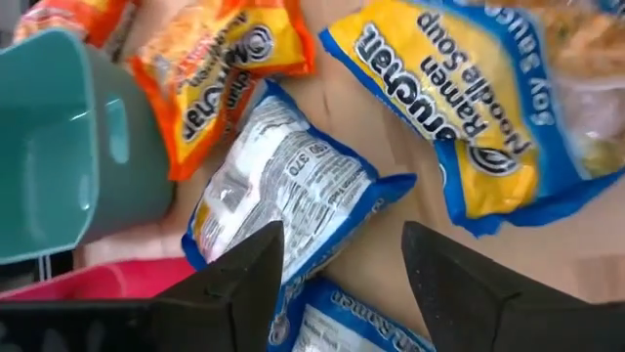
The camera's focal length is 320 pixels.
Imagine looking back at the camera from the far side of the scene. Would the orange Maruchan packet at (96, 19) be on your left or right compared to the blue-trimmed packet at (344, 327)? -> Right.
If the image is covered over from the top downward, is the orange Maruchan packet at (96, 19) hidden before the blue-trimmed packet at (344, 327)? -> Yes.
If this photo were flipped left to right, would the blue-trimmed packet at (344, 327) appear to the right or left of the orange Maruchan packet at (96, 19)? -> Left.
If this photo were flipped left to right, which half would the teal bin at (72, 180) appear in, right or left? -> Right.
